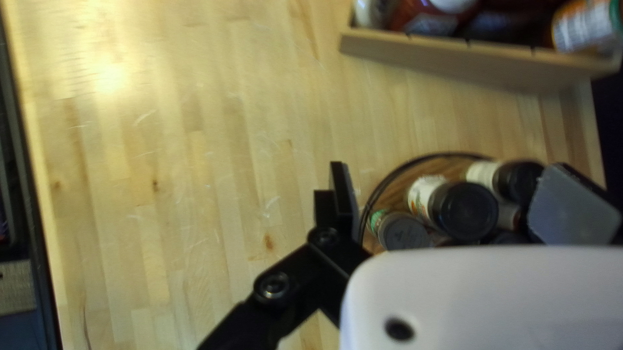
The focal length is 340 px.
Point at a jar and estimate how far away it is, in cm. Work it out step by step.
Position in the image: (453, 205)
Edges: (446, 234), (458, 181)
Size in pixels = √((458 - 446)² + (234 - 181)²) = 54 px
True size ≈ 4.9 cm
Depth = focal length · true size / size in pixels = 340 · 4.9 / 54 = 30.9 cm
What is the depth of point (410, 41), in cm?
37.7
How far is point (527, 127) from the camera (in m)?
0.46
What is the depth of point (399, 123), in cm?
46.0
